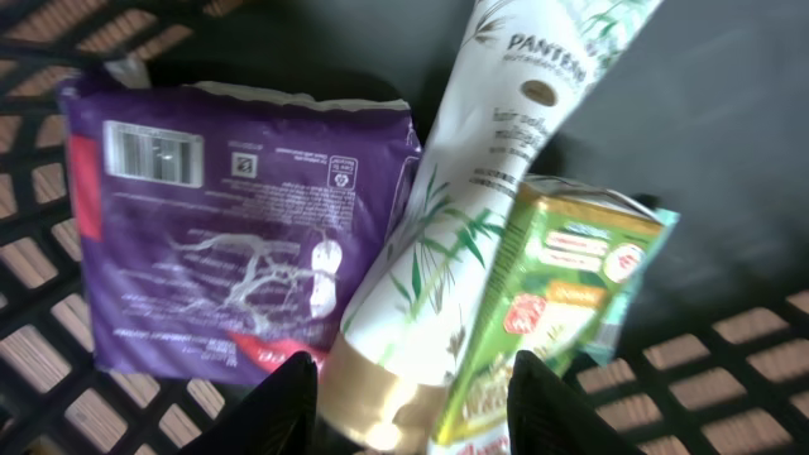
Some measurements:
[INFO] distance camera to the flat purple packet @ (240, 228) (centimeters): 15.2
[INFO] the flat purple packet @ (240, 228) width (centimeters): 11.5
[INFO] the green packet @ (571, 288) → the white bottle @ (470, 215) length (centimeters): 5.3
